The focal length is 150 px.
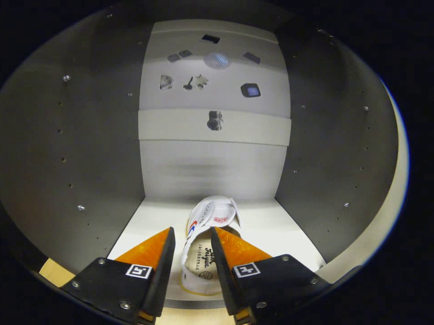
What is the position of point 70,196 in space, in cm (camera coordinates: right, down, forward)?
(-15.6, 4.1, 9.6)

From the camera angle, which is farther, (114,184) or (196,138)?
(196,138)

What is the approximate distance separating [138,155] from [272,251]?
0.340 meters

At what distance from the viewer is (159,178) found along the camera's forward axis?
32.8 cm

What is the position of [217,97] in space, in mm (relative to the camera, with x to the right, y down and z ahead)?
(5, -161, 292)

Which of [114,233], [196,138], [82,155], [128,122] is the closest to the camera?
[82,155]

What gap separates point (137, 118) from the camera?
0.896 ft

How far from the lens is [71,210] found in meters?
0.094

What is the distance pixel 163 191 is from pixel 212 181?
0.402ft

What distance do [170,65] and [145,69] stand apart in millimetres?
59

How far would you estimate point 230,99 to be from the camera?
0.297m

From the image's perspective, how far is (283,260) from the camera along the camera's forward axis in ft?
0.220

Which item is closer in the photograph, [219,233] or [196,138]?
[219,233]

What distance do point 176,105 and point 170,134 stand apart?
7.5 cm

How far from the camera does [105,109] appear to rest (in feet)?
0.520

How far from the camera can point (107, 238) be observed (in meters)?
0.152

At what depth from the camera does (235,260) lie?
0.081 m

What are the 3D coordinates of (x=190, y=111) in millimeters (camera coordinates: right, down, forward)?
(-54, -126, 295)

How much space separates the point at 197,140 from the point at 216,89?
0.137 m

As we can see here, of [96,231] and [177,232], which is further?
[177,232]

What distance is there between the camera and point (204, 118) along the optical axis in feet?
0.993

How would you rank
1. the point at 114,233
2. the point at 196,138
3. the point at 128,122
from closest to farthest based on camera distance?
the point at 114,233 → the point at 128,122 → the point at 196,138

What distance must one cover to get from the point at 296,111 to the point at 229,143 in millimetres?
181
